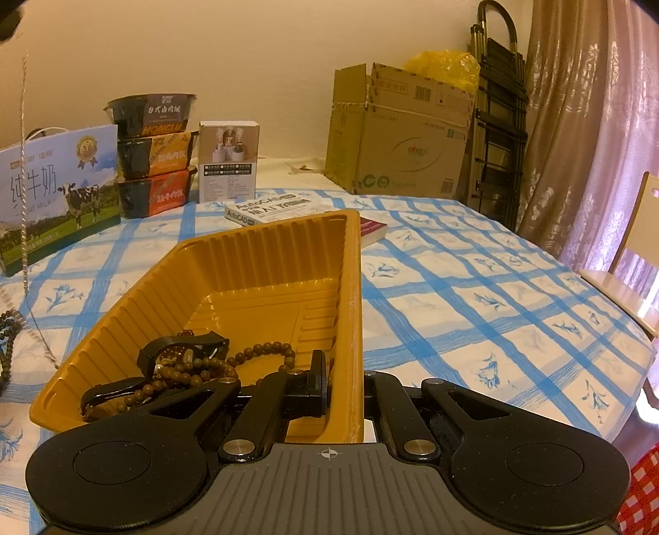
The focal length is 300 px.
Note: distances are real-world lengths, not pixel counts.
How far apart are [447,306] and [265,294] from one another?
0.759 feet

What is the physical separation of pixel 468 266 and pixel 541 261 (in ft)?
0.943

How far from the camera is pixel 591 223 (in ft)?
3.456

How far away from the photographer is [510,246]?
2.177ft

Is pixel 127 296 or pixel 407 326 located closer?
pixel 127 296

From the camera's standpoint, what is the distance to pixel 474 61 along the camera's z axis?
3.286ft

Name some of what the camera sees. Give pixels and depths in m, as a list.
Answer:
- book [272,210]: 0.561 m
- tray [264,264]: 0.322 m
- watch [181,350]: 0.191 m

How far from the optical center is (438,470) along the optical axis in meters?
0.050

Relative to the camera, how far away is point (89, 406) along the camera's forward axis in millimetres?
129

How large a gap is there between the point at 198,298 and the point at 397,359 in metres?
0.221

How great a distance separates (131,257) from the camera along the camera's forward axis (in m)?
0.389

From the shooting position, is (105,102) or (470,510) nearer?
(470,510)

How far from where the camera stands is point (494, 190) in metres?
1.478

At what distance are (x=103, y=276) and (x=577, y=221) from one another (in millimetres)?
1734

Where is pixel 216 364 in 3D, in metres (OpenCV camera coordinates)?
(-0.075, 0.053, 0.192)

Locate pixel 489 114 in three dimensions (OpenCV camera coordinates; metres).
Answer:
(0.818, -0.868, 1.236)

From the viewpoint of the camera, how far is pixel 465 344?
0.316m
